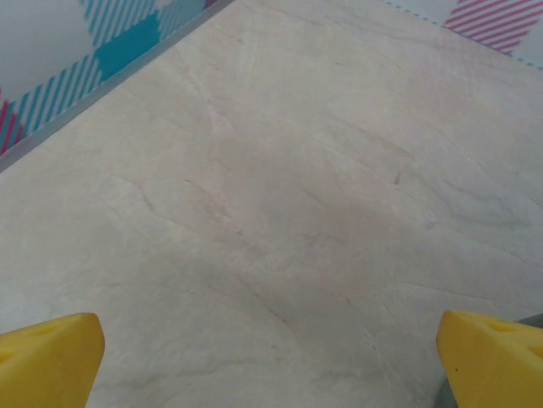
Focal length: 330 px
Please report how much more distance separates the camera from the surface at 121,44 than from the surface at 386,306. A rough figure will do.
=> 12cm.
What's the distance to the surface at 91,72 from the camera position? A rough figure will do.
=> 30cm.
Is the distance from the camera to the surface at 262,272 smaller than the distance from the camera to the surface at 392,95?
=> Yep.
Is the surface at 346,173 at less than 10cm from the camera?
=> Nope.
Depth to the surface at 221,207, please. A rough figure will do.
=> 21cm.
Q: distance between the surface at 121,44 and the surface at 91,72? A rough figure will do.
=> 4cm.
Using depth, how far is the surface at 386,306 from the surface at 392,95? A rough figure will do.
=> 20cm.
